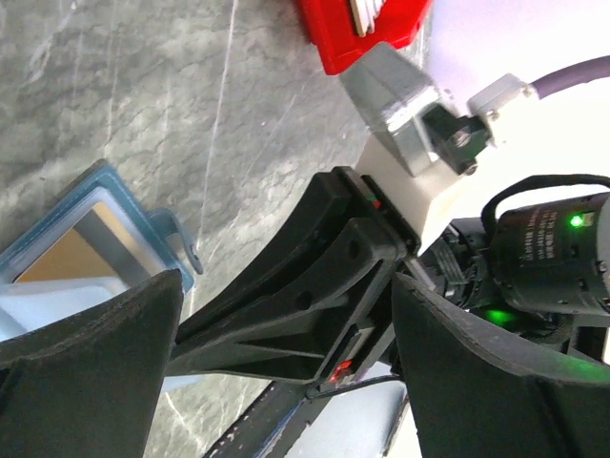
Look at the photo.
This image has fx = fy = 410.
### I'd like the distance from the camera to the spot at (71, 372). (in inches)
I'd say 3.1in.

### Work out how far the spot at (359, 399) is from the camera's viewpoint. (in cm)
Its depth is about 66.9cm.

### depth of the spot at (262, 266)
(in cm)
That's 20.1cm.

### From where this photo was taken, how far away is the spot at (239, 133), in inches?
About 11.4in.

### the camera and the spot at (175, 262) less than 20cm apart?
No.

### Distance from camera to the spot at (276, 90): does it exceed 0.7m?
No.

